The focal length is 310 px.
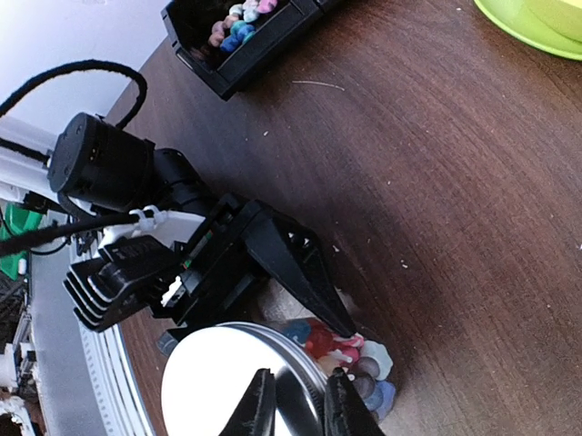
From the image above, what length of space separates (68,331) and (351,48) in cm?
59.1

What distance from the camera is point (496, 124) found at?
163mm

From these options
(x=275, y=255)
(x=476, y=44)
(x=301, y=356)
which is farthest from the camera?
(x=476, y=44)

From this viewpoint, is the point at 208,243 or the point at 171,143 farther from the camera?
the point at 171,143

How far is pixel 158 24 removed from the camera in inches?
18.58

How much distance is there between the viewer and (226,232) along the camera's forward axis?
166 millimetres

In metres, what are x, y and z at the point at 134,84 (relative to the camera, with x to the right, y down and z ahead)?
(-0.288, -0.235, 0.464)

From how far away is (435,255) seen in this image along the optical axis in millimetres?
170

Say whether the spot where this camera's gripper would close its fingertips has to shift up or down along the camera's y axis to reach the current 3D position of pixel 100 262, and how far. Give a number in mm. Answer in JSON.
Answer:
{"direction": "up", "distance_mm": 36}

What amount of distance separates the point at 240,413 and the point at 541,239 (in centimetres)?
17.4

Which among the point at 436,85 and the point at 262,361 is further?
the point at 436,85

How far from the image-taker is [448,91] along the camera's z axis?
18.4 cm

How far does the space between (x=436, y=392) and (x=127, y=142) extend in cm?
25.1

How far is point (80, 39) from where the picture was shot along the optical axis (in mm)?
410

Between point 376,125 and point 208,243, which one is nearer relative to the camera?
point 208,243

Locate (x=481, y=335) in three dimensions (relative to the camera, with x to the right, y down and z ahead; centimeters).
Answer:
(10.5, 6.8, 14.4)

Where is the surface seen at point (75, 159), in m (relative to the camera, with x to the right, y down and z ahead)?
(-0.130, -0.034, 0.149)

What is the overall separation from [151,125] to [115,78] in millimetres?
265

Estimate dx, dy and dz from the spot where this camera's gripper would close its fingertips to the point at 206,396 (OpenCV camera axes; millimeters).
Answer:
(-38, 20, 17)

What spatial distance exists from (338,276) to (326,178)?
0.070 meters

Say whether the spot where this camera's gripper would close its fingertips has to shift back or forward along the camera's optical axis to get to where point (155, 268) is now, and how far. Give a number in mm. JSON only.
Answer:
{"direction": "forward", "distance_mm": 30}

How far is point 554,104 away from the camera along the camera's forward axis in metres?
0.142

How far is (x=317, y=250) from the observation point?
19.6 cm

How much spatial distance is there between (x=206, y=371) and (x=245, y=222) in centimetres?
7.9

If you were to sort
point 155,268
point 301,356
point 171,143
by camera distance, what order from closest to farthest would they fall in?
point 301,356 → point 155,268 → point 171,143

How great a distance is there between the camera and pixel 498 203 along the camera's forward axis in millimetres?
155

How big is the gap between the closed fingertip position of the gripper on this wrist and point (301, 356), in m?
0.009
